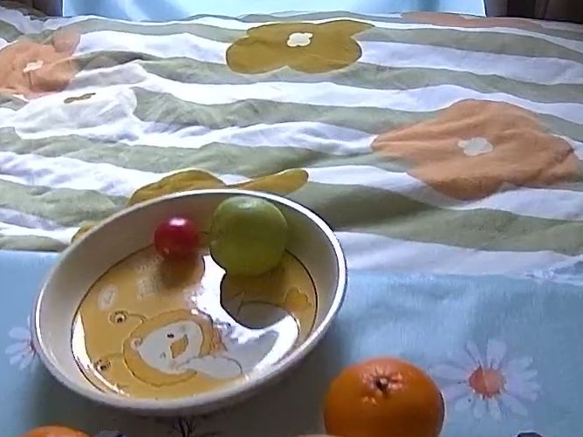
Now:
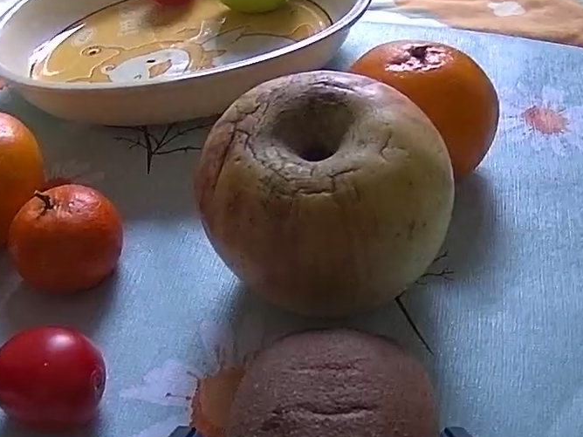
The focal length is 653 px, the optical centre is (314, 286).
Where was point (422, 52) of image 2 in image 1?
[384, 382]
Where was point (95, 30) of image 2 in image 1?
[117, 288]
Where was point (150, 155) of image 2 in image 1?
out of view
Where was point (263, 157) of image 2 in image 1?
out of view
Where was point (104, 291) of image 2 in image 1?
out of view
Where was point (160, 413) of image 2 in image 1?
out of view
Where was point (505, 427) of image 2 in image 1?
out of view
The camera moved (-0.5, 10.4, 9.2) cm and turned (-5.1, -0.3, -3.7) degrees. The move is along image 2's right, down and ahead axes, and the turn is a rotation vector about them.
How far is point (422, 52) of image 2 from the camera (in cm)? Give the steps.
Same point in image 1: (384, 382)
Lens distortion: too large to triangulate
Estimated depth ≈ 21.9 cm
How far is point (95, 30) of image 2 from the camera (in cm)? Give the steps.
Same point in image 1: (117, 288)
Lens distortion: too large to triangulate
Estimated depth ≈ 34.3 cm
